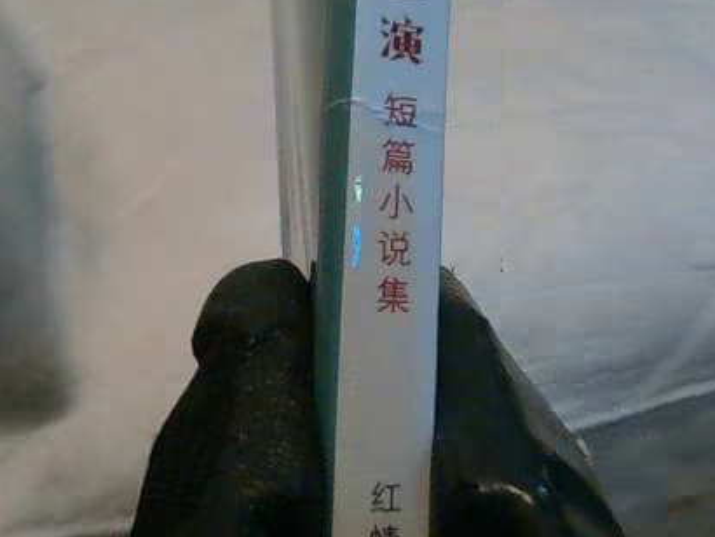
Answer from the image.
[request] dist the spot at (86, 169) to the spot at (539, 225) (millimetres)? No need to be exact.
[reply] 277 millimetres.
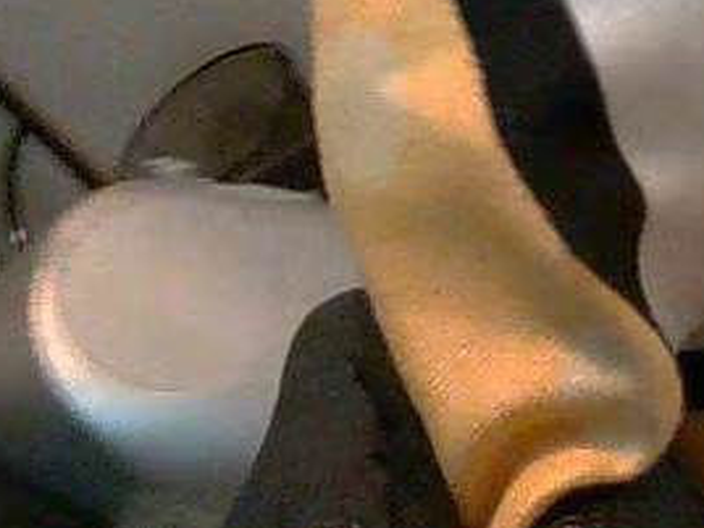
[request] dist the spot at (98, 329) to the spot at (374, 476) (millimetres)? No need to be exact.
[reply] 186 millimetres.
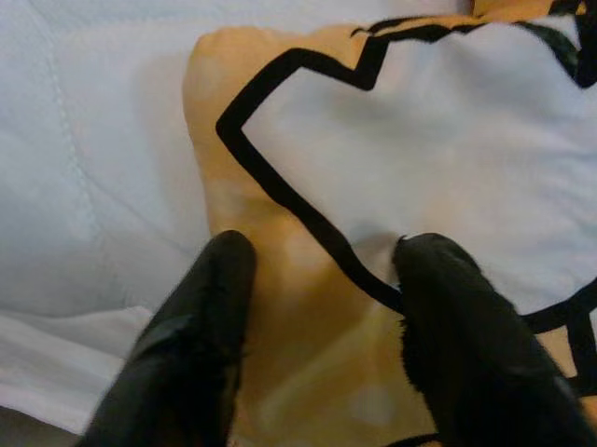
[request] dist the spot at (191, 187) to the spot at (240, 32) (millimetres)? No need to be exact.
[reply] 44 millimetres.
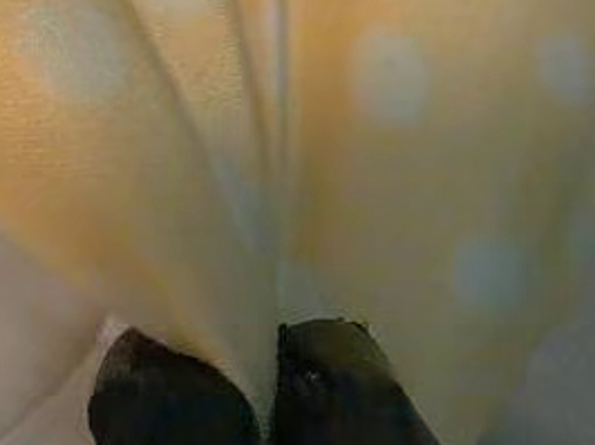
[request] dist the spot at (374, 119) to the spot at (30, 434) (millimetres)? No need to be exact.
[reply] 120 millimetres.
